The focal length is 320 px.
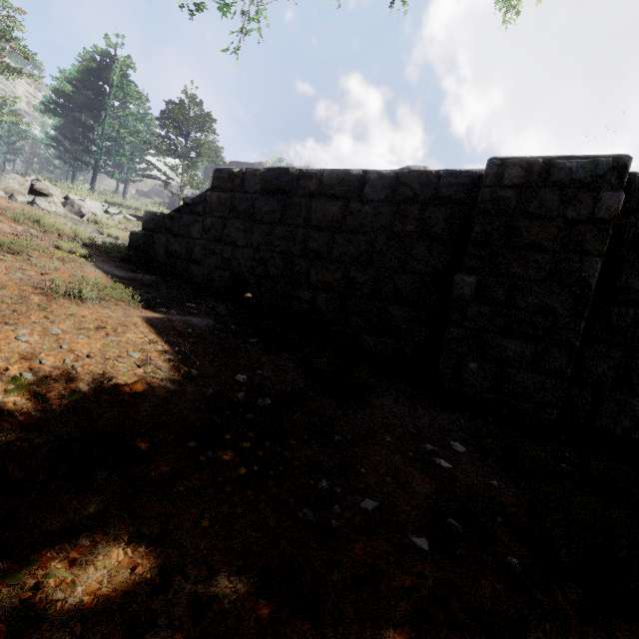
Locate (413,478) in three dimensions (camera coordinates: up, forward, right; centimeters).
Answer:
(-116, 232, 69)

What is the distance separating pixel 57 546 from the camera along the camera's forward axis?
132 centimetres

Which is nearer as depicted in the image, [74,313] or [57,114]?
[74,313]

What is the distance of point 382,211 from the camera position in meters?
4.64

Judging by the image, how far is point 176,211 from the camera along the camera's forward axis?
6.51 meters

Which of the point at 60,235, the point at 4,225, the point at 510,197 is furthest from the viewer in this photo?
the point at 60,235

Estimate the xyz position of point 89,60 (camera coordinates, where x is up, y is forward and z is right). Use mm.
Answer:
(18069, 22281, -16049)

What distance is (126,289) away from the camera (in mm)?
4449

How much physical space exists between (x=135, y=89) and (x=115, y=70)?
1489 mm

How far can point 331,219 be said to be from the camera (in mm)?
5000

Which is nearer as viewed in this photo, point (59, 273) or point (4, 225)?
point (59, 273)

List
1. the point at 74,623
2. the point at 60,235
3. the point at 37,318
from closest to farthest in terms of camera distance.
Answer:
the point at 74,623, the point at 37,318, the point at 60,235

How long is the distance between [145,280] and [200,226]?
1.50 meters

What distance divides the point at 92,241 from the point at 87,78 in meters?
24.7

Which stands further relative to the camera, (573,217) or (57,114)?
(57,114)

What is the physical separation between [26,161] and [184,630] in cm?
9913

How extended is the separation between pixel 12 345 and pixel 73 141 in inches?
1120

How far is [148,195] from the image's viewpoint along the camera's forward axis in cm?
6041

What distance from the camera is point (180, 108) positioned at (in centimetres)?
1920

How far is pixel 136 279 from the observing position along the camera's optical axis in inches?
214

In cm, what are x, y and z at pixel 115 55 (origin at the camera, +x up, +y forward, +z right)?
(1901, 2300, -1470)

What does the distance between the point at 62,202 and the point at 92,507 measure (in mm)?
11670

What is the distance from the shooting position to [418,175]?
4410 millimetres
